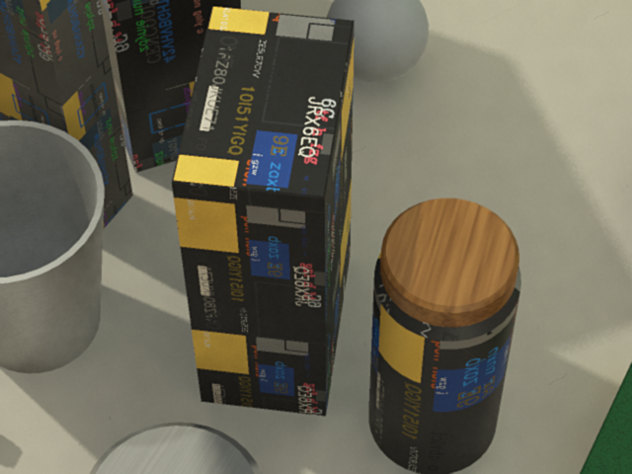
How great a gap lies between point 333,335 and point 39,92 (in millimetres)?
179

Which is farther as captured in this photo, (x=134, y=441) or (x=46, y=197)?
(x=46, y=197)

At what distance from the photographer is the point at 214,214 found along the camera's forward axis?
0.664 metres

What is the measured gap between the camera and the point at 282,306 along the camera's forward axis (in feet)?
2.347

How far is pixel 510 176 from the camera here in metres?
0.875

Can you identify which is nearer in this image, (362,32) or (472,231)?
(472,231)

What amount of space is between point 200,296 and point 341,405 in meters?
0.116

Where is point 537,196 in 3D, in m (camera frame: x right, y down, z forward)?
(0.117, -0.022, 0.867)

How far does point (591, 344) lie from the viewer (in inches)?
32.12

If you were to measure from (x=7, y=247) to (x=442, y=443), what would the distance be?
243mm

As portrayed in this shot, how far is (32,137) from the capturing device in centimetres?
77.0

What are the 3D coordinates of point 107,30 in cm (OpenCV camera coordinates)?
(-10.2, -10.1, 80.3)

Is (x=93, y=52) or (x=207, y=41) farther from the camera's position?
(x=93, y=52)

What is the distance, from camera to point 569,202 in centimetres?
86.4

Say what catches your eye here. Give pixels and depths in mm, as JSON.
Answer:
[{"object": "box", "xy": [267, 206], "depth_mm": 654}, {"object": "ball", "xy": [384, 36], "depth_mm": 868}]

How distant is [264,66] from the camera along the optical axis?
2.237 feet

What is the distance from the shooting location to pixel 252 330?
736mm

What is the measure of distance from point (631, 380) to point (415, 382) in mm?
124
